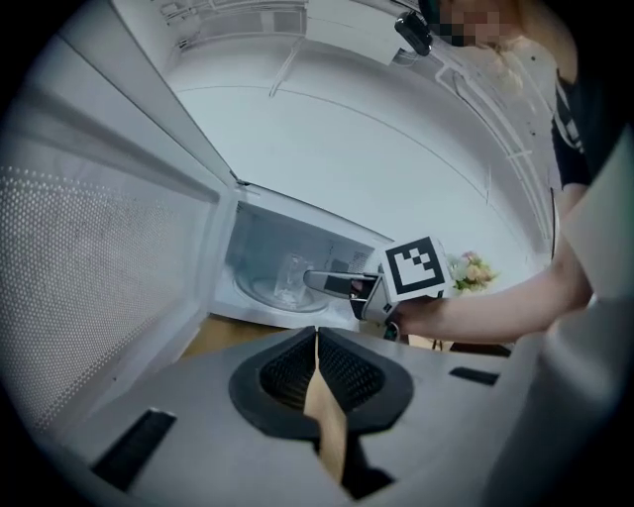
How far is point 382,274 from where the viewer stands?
160 millimetres

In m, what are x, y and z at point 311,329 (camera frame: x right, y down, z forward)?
(-0.003, 0.056, 0.103)

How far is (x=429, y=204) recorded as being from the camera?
1.114 metres

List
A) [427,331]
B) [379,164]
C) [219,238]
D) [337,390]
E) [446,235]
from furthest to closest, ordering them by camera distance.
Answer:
[446,235] → [379,164] → [219,238] → [427,331] → [337,390]

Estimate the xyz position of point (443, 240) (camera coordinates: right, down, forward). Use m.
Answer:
(1.205, -0.119, 1.157)

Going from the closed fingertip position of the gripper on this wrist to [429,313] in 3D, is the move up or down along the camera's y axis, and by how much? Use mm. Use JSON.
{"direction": "down", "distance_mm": 20}

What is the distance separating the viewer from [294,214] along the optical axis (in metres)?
0.249

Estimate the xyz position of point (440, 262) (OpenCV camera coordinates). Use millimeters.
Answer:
(126, 10, 125)

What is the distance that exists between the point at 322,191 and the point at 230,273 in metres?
0.784

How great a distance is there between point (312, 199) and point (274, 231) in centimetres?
52.8

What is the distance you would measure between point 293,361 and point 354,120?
1.530 metres

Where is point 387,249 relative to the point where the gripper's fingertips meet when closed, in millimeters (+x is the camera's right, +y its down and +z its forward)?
(74, -58, 51)

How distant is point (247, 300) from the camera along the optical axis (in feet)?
0.892

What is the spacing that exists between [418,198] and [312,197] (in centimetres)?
92.4

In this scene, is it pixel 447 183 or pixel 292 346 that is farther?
pixel 447 183

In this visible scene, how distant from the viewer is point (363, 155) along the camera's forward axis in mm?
1017

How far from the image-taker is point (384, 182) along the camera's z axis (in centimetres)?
105.0

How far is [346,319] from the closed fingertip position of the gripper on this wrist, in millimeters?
243

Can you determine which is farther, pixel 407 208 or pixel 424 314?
pixel 407 208

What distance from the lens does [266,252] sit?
50.0cm

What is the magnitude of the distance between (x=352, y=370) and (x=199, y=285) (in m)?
0.223

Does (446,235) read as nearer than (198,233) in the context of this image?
No

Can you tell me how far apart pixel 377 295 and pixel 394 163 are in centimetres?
133.2

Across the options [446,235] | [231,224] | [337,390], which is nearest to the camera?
[337,390]

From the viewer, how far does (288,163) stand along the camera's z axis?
0.875 meters

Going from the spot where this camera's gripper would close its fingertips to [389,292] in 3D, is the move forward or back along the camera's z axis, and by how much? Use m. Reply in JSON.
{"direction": "forward", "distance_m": 0.037}

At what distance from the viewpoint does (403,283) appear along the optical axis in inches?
5.52
